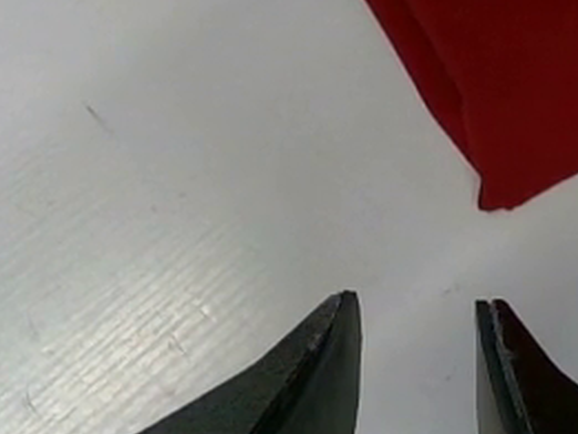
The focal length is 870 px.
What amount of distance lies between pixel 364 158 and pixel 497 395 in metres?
0.254

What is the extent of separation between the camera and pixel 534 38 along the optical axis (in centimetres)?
33.8

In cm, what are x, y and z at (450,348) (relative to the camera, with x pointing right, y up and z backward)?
(6.4, -5.2, -33.6)

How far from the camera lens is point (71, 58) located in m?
0.355

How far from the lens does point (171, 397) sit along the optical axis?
1.105 ft

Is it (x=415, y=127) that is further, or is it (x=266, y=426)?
(x=415, y=127)

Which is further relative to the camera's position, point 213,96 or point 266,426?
point 213,96

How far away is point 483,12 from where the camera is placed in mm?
340

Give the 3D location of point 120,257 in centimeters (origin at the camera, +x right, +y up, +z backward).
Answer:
(-6.2, -1.5, -34.5)

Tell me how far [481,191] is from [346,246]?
0.058 meters

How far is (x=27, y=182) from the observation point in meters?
0.349

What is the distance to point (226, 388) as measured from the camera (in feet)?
0.339

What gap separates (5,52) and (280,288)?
0.458ft

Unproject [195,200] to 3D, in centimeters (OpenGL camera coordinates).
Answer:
(-3.4, 0.6, -34.7)

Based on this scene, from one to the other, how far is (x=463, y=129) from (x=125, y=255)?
0.140 metres

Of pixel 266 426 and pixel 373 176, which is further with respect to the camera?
pixel 373 176

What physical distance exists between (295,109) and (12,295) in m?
0.127

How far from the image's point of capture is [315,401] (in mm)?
101

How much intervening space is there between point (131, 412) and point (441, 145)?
6.17 inches

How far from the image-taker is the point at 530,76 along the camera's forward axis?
337mm

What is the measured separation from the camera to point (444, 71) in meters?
0.344
